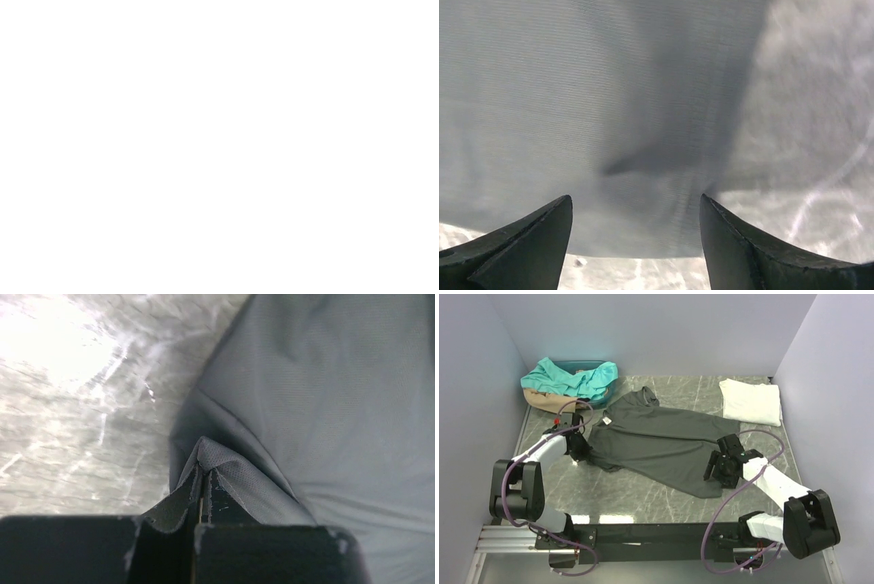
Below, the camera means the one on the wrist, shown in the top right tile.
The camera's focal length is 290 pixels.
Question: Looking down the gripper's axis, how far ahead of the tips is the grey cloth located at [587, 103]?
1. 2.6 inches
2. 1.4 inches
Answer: 2. 1.4 inches

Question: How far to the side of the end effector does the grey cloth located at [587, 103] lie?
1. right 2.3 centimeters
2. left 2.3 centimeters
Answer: 2. left 2.3 centimeters

